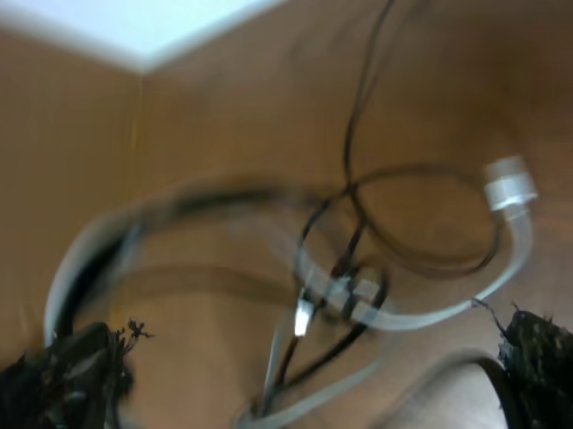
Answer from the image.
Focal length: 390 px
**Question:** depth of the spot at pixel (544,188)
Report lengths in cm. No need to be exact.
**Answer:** It's roughly 33 centimeters from the lens.

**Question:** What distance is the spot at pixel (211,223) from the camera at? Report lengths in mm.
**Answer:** About 682 millimeters from the camera.

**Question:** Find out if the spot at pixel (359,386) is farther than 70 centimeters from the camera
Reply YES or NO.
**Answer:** NO

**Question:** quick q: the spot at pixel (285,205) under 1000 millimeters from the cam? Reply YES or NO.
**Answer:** YES

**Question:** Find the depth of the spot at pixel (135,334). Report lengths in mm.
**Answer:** I'd say 860 millimeters.

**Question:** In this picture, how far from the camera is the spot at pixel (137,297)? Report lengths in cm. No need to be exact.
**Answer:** Somewhere near 87 centimeters.

